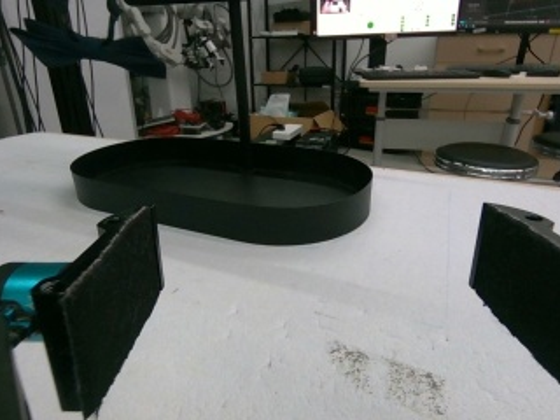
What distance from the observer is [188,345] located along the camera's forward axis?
18.3 cm

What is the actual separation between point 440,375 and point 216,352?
0.331 feet

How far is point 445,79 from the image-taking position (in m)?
1.375

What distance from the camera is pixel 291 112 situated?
287.0cm

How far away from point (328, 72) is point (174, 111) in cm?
122.5

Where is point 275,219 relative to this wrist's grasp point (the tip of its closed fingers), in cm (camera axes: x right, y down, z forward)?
(-1.1, 0.0, 15.3)

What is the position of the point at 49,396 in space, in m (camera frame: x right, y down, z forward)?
(-0.096, 0.078, 0.156)

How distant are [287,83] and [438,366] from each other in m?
3.144

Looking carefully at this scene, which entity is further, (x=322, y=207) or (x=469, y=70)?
(x=469, y=70)

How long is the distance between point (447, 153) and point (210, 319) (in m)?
1.291

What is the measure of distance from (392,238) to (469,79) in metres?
1.352

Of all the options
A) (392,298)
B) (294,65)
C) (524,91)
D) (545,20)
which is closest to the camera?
(392,298)

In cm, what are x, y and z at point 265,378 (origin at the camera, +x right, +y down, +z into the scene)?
(-0.6, 7.3, 16.5)

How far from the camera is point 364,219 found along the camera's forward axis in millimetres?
303

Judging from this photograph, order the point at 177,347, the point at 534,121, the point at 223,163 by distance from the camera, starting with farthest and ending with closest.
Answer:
the point at 534,121 → the point at 223,163 → the point at 177,347

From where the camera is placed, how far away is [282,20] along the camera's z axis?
302.6 centimetres

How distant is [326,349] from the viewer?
18.0 cm

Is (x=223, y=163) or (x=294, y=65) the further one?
(x=294, y=65)

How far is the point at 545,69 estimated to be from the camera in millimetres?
1487

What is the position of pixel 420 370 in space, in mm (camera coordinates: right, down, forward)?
(62, 71, 168)

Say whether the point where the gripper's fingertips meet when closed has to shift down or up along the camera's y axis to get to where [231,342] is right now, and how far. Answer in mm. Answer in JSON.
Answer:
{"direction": "down", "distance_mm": 58}

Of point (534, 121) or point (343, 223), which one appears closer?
point (343, 223)

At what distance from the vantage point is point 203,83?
3163 millimetres

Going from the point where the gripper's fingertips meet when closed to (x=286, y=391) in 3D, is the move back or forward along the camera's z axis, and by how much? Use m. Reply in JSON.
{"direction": "forward", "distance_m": 0.047}

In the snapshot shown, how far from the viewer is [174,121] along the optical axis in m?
2.629

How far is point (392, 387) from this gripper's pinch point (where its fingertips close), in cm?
9.2
